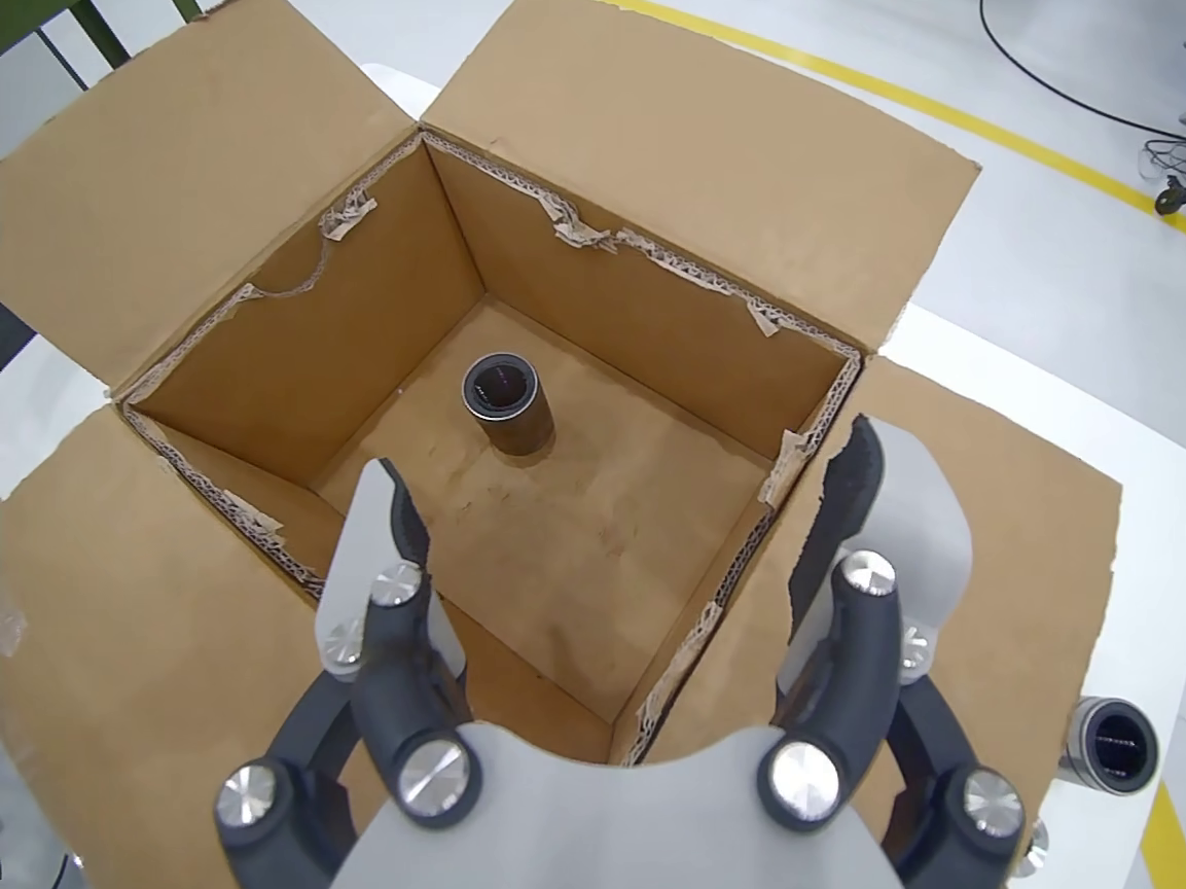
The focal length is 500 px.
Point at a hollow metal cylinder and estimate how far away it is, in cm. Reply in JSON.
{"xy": [523, 417], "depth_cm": 32.0}
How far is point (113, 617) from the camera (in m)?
0.18
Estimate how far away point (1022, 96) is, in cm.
154.8
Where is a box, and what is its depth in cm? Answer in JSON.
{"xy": [281, 270], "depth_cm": 26.5}
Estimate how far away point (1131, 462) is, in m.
0.37
